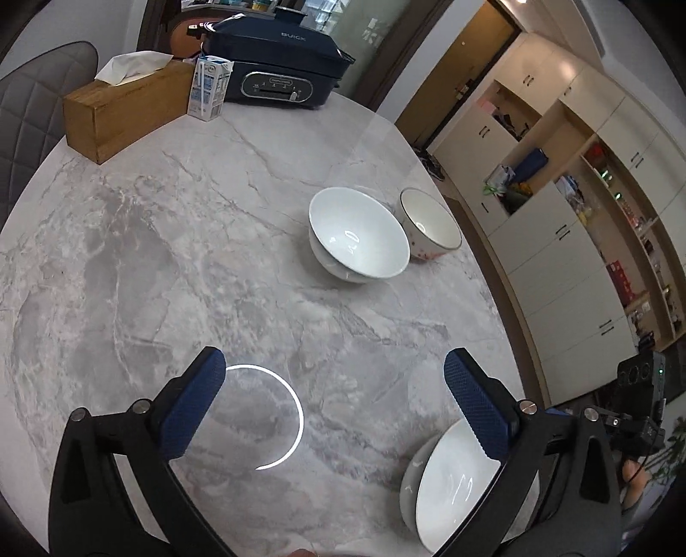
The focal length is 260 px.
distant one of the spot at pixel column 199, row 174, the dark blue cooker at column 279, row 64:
The dark blue cooker at column 279, row 64
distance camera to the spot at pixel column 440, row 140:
2798 mm
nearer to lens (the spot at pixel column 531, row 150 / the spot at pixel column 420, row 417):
The spot at pixel column 420, row 417
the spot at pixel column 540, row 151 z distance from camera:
1905 mm
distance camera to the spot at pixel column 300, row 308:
265 mm
